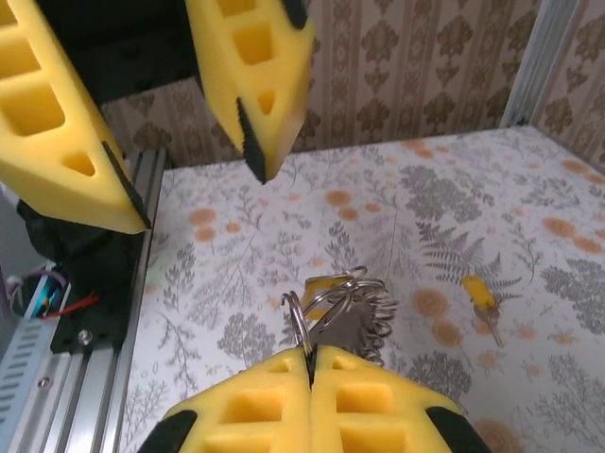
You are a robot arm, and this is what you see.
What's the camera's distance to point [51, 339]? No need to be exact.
roughly 39cm
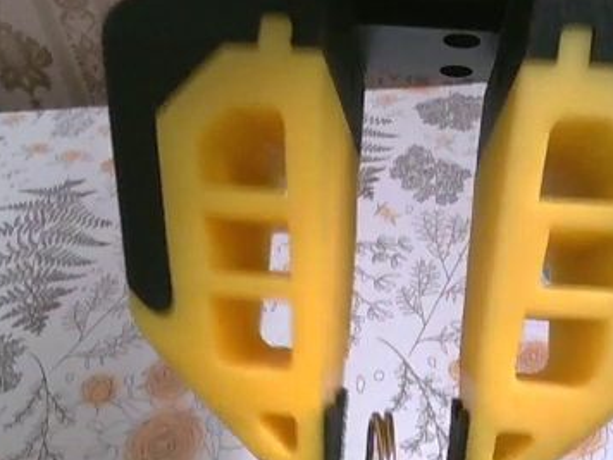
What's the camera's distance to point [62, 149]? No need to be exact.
roughly 57cm
